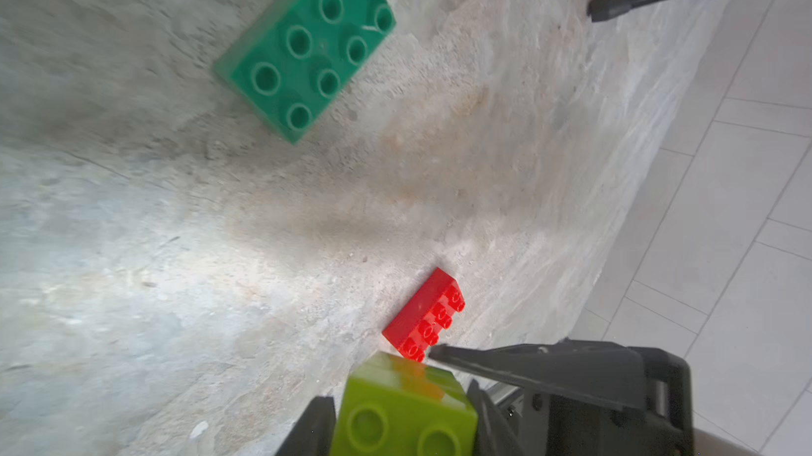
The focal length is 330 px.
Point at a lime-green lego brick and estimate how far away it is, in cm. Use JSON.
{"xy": [405, 429], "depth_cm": 7.0}
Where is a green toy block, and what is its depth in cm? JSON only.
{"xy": [313, 38], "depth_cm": 11.3}
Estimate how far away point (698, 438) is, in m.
0.13
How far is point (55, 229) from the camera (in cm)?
10.2
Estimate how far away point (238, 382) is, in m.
0.17
